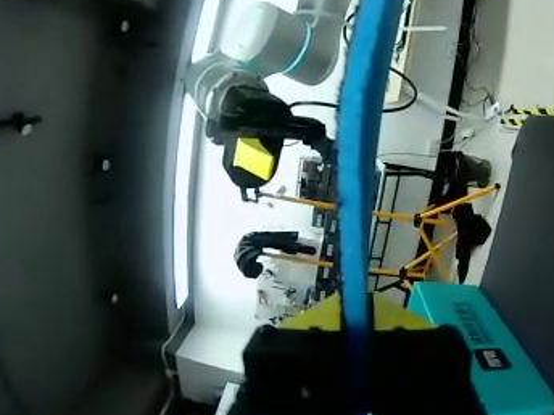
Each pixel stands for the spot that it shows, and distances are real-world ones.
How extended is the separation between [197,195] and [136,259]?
3.235 ft

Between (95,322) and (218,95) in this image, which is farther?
(95,322)

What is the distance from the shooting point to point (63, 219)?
2.57 meters

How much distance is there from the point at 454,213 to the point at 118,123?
10.475ft

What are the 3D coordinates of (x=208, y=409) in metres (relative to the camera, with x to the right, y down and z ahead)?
(-0.936, 2.380, 3.472)

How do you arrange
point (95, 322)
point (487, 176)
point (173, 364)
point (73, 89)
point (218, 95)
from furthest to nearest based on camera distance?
point (173, 364), point (95, 322), point (73, 89), point (487, 176), point (218, 95)

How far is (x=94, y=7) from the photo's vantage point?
2184 mm

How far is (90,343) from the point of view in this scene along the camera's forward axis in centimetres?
281.5

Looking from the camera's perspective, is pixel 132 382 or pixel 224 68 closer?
pixel 224 68

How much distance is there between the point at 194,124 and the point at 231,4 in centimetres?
125.6

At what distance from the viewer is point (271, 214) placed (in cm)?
341.4

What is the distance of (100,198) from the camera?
3.08 metres

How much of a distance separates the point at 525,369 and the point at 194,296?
3.88 m

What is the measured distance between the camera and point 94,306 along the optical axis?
296.1cm

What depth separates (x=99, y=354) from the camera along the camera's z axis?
2.90 metres

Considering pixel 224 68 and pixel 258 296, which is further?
pixel 258 296

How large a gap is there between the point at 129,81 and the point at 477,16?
11.264 ft

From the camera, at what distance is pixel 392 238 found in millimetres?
3246

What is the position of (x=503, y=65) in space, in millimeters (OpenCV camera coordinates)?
(1651, -1062, 1951)

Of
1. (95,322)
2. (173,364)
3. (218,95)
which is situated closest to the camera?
(218,95)

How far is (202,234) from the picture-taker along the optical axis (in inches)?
144.99

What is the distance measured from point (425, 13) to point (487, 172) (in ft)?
5.74

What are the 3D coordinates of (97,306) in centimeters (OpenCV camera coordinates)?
(-186.9, 101.6, 300.7)
